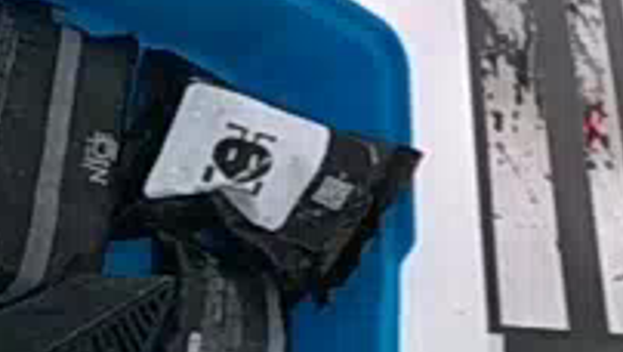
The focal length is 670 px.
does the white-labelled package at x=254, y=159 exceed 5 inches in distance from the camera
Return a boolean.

true

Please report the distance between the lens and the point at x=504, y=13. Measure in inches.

around 88.6 inches

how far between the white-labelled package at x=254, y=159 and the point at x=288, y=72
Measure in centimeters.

around 8.3 centimeters

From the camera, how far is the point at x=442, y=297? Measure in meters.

around 0.463 meters

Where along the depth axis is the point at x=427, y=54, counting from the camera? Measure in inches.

around 20.3 inches

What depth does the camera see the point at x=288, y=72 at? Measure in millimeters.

around 358 millimeters

